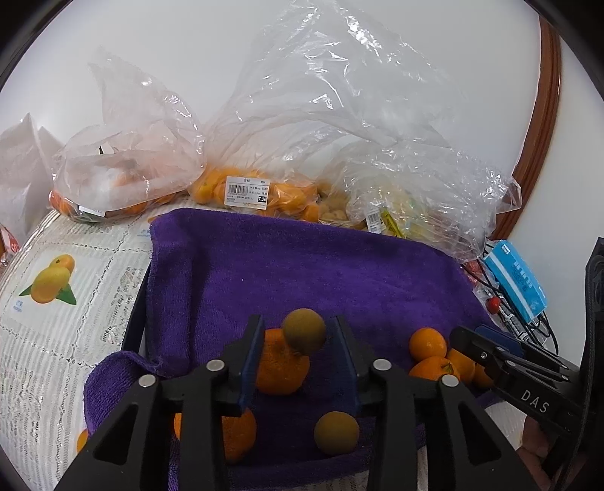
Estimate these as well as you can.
From this vantage point, how far off is pixel [173, 244] in cm? Answer in a sentence.

The range from the camera to pixel [173, 244] is 15.7 cm.

Who's closer to the camera, pixel [400, 274] or pixel [203, 289]? Answer in a sentence.

Depth-wise, of pixel [400, 274] and pixel [203, 289], the nearer is pixel [203, 289].

When you look at this photo, can you tell me which of the two, pixel [232, 445] or pixel [284, 221], is positioned farther away from the camera that took it? Answer in a sentence.

Between pixel [232, 445] and pixel [284, 221], the one lying at greater depth is pixel [284, 221].

I'd like the distance from the camera to pixel [404, 444]. Use cm. Answer in a sentence.

The camera is separated from pixel [404, 444] by 4.0 cm.

